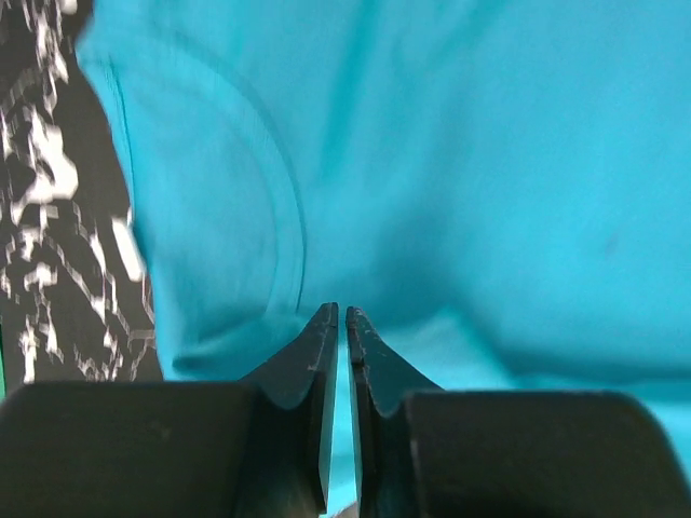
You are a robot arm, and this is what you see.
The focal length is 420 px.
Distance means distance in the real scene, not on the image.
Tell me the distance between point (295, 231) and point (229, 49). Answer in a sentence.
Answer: The estimated distance from point (229, 49) to point (295, 231) is 8.0 centimetres.
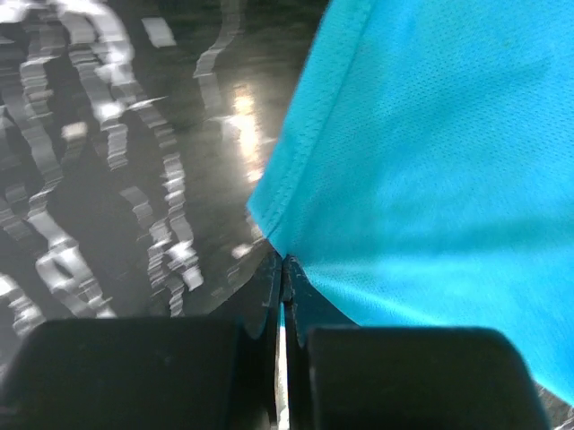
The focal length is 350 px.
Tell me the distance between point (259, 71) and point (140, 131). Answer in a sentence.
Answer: The estimated distance from point (140, 131) to point (259, 71) is 5.8 centimetres.
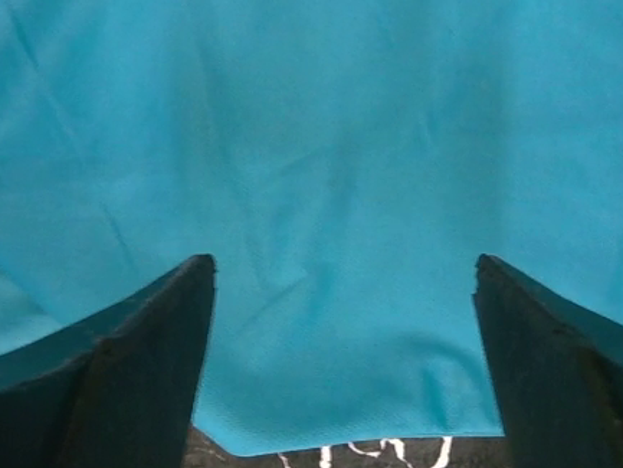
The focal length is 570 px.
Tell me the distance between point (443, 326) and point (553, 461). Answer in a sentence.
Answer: The estimated distance from point (553, 461) to point (443, 326) is 14.1 centimetres.
